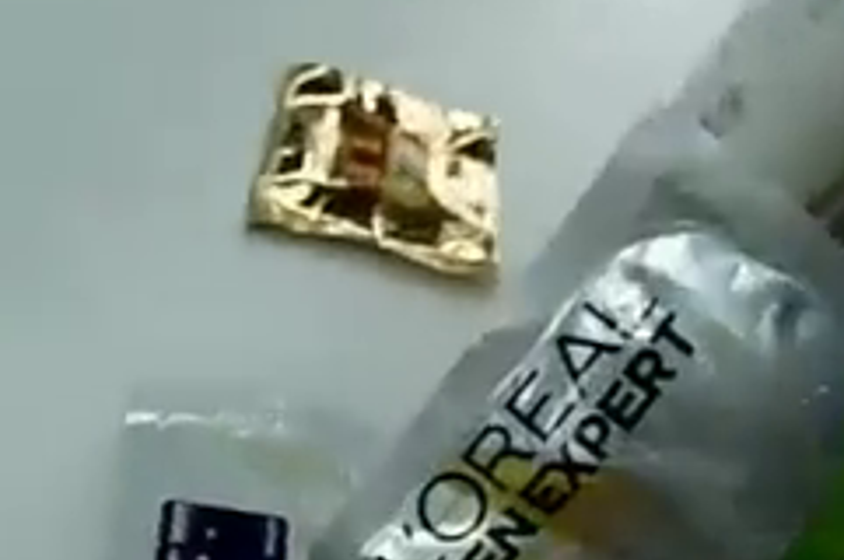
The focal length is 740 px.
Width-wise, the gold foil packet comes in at 6.2 cm.
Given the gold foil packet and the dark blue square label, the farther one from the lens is the gold foil packet.
